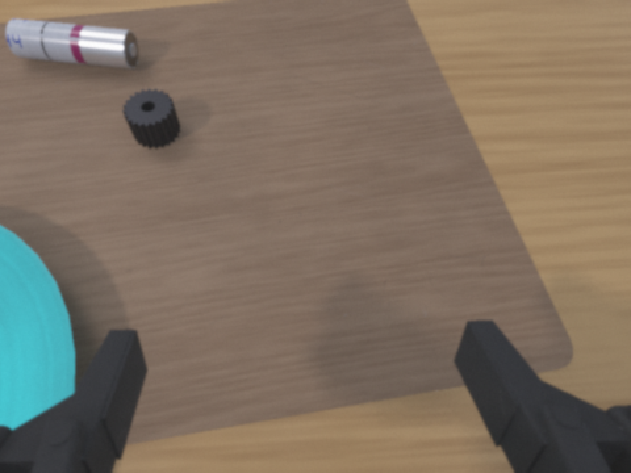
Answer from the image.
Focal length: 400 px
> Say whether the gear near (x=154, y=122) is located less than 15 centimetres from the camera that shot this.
No
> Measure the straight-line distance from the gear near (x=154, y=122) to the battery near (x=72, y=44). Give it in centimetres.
8.1 centimetres
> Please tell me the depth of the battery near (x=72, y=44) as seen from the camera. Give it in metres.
0.218 metres
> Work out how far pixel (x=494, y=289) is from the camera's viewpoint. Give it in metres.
0.190 metres
